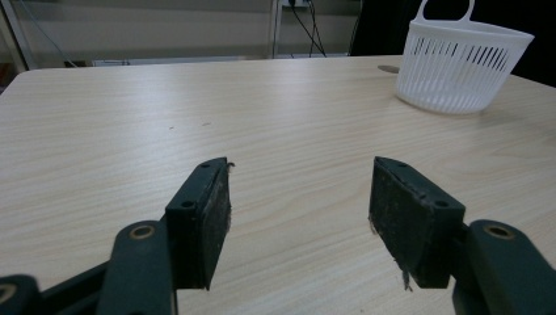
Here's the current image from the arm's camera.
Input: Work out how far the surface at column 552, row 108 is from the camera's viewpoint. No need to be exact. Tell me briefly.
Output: Approximately 0.44 m.
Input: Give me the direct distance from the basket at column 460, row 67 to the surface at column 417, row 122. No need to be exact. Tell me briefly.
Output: Looks like 0.08 m.
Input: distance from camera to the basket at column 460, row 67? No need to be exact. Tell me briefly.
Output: Looks like 0.33 m.
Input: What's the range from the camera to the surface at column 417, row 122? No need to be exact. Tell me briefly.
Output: 0.34 m or so.
